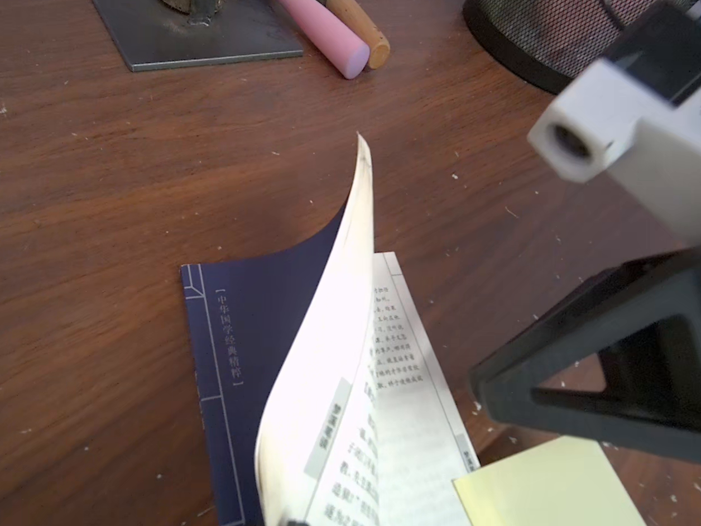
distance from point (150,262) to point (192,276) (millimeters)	22
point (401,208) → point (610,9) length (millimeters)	296
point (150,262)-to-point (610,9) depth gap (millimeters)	232
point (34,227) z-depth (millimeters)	163
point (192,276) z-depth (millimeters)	182
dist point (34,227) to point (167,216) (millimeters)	64
